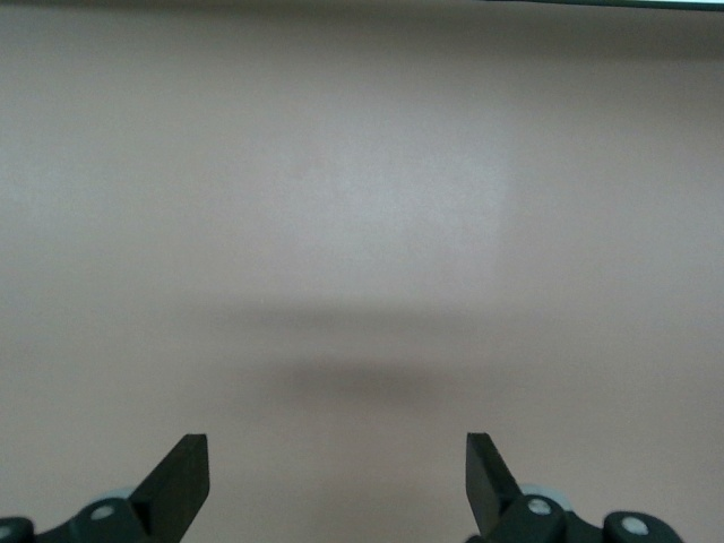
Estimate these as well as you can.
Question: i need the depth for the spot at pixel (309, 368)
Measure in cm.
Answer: 52.3cm

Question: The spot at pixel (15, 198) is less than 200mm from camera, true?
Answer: no

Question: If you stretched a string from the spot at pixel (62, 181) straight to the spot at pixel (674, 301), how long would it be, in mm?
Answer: 735mm

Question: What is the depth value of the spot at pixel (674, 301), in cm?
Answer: 51.1cm

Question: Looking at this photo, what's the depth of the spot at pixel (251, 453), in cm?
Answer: 53.0cm

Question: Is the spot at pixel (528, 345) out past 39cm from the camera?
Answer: yes

